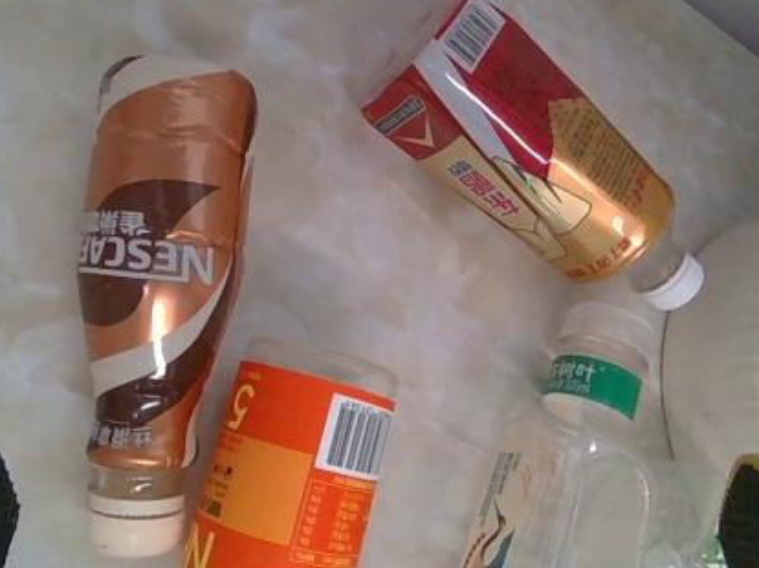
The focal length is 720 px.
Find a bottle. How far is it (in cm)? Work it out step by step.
Location: (275, 535)
Edge pixels: (204, 489), (366, 526)
Size in pixels = sqrt((366 - 204)^2 + (526 - 489)^2) = 166 px
Physical size: about 5.5 cm
Distance from the camera = focal length * physical size / size in pixels = 720 * 5.5 / 166 = 23.9 cm
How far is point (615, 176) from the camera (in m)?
0.313
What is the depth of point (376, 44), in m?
0.355
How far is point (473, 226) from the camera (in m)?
0.354
